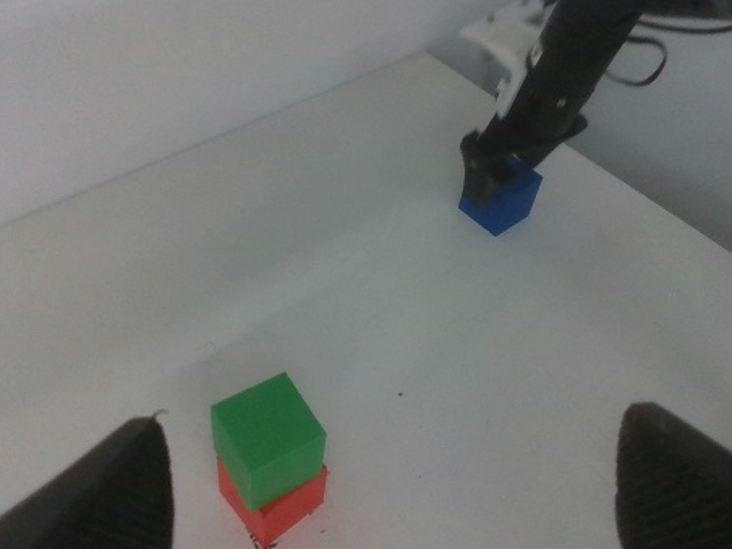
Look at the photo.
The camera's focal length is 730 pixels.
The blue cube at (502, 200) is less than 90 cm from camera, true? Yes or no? yes
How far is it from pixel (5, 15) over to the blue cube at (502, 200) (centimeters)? 42.6 cm
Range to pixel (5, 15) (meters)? 0.550 m
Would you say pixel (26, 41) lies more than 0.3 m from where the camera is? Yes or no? yes
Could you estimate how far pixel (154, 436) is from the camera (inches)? 4.3 in
